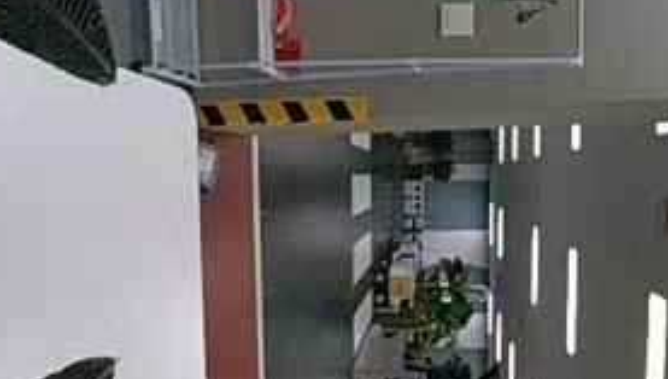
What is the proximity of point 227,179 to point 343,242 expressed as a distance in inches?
143.99

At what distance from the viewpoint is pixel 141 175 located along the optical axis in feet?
1.766

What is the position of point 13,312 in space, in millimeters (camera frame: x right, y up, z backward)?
(-248, -95, -391)

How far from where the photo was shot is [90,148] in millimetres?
472

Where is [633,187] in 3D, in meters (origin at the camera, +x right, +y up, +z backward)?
(2.509, 0.015, -4.414)

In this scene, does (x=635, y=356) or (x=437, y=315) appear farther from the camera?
(x=437, y=315)

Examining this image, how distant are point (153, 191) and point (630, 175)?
4.800 metres

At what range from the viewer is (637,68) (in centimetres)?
197.4

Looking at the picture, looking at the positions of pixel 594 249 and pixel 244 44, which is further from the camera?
pixel 594 249

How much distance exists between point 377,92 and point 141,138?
1.710 m

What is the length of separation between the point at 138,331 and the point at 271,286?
9.971 feet

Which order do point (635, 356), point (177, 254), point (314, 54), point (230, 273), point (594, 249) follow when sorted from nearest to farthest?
point (177, 254), point (314, 54), point (230, 273), point (635, 356), point (594, 249)

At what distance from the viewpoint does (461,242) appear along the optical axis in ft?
35.969

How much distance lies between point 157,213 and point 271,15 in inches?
62.59

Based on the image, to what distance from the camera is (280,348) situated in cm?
370.7

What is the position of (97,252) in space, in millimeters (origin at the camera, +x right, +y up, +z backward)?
(-220, -59, -479)

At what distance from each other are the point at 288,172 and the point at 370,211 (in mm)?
5035

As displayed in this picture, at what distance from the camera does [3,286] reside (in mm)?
383

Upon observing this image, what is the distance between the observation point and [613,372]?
4.770 m

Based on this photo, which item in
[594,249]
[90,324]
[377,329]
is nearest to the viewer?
[90,324]

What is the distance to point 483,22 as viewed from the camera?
2087mm

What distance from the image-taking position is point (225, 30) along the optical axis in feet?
7.493
